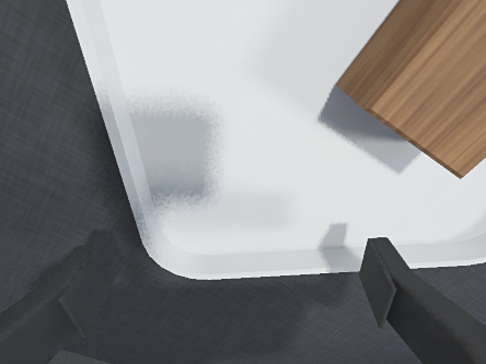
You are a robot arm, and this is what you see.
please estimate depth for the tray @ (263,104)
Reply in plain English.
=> The camera sees the tray @ (263,104) at a depth of 11.4cm.
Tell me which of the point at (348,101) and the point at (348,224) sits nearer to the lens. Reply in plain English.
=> Depth-wise, of the point at (348,101) and the point at (348,224), the nearer is the point at (348,101).
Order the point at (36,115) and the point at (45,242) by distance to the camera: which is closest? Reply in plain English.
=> Between the point at (36,115) and the point at (45,242), the one that comes first in depth is the point at (36,115).
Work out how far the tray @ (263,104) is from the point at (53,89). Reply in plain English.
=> distance from the tray @ (263,104) to the point at (53,89) is roughly 8.1cm
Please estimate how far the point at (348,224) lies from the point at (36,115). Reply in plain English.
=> The direct distance between the point at (348,224) and the point at (36,115) works out to 14.9cm.
